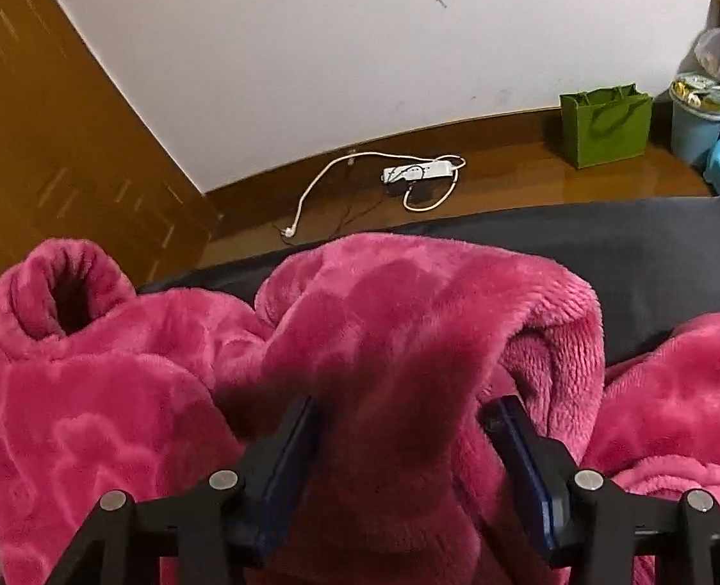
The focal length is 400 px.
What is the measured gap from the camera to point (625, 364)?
16.1cm

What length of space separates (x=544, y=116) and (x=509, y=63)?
0.792ft

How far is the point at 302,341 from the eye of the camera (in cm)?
11.7

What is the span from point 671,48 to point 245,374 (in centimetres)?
144.9

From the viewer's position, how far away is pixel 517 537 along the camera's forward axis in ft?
0.250

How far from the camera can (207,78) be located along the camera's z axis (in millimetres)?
1131

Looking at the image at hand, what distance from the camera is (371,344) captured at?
100 millimetres

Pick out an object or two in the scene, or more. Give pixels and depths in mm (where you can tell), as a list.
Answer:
- sleeve cuff (61, 292)
- pink fleece garment (336, 362): 105 mm

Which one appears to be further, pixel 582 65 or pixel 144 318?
pixel 582 65

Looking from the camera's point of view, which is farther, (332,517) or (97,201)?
(97,201)

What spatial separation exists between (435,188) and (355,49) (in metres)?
0.541

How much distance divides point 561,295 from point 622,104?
1.252 metres

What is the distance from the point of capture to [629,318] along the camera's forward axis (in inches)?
6.77

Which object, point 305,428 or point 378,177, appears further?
point 378,177

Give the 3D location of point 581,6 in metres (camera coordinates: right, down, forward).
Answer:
(0.607, -0.833, 0.788)

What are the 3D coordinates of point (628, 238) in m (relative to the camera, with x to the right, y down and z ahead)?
(0.156, -0.032, 0.193)

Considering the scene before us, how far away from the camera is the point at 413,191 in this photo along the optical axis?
1.329 m

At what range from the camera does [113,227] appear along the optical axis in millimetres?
1170
